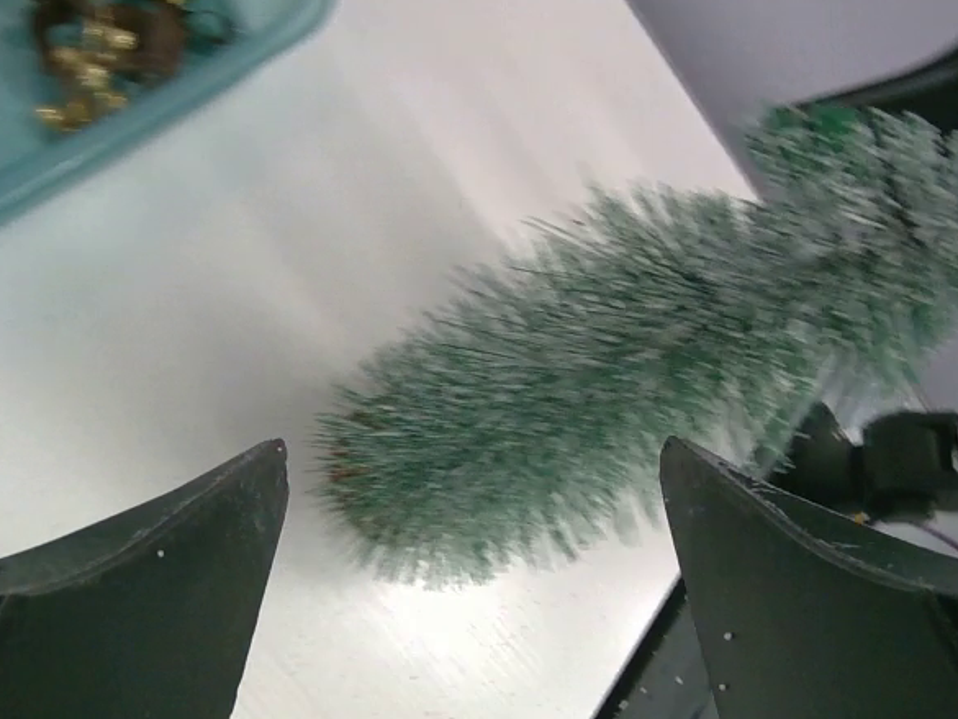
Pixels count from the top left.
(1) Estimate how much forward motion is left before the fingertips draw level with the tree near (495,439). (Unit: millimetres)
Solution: around 66 millimetres
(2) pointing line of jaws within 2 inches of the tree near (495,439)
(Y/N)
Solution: N
